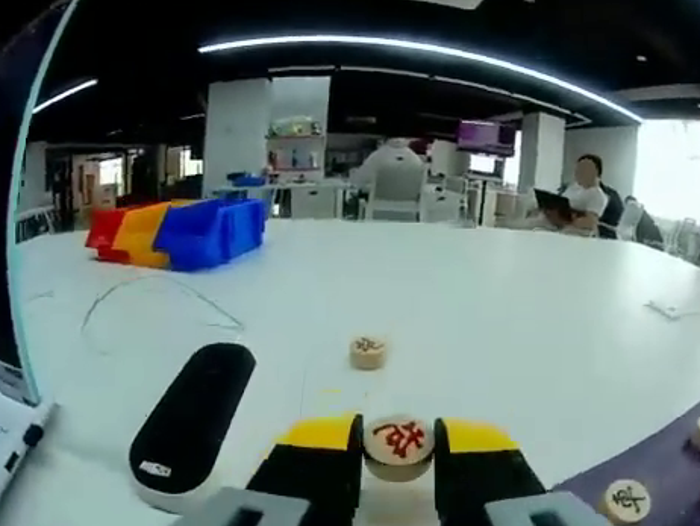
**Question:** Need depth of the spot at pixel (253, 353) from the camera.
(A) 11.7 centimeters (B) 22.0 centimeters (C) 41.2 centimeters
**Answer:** B

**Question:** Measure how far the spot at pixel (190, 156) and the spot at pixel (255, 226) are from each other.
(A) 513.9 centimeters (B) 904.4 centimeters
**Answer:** A

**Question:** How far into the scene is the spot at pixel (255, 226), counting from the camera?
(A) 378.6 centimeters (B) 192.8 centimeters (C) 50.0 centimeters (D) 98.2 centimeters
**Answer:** C

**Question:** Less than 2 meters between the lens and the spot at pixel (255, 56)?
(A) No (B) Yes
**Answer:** A

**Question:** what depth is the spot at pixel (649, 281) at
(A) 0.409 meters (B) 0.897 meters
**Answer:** A

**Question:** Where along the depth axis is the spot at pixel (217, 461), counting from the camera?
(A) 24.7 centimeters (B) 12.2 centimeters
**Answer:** B

